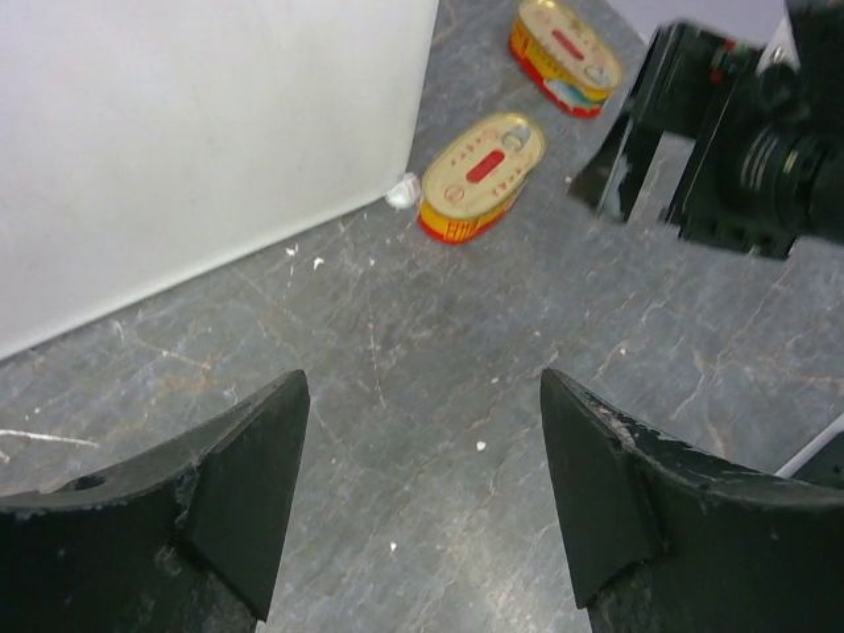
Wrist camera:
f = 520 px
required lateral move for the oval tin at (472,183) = right
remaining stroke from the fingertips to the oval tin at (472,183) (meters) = 0.296
